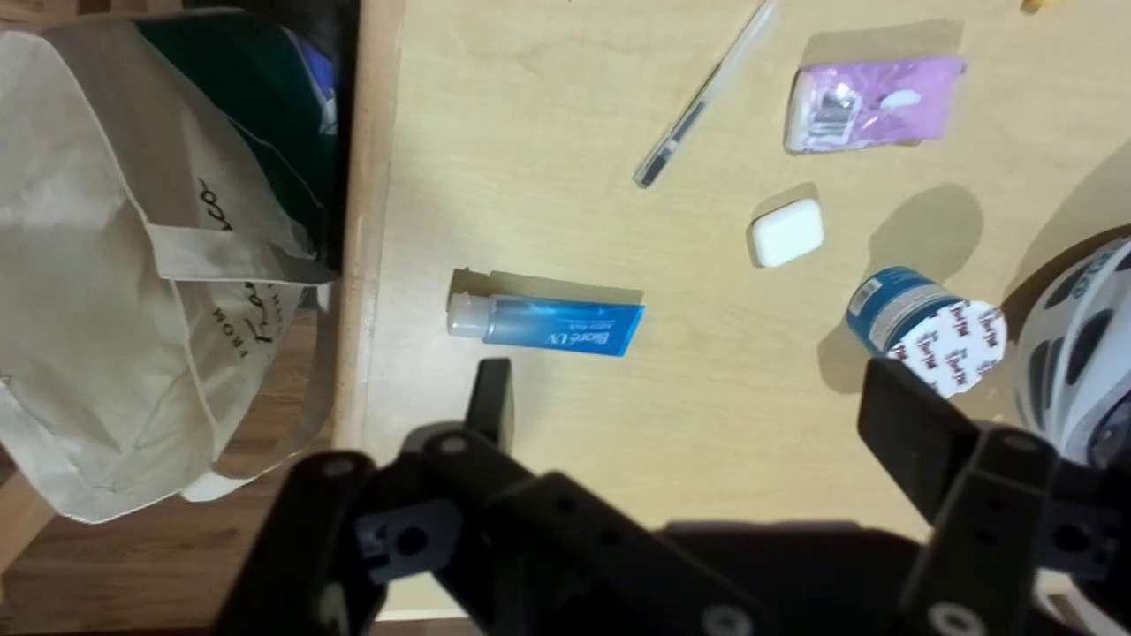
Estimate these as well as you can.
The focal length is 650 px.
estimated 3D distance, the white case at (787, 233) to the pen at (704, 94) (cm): 12
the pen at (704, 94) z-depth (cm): 44
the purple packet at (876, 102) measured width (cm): 6
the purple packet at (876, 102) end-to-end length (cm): 11
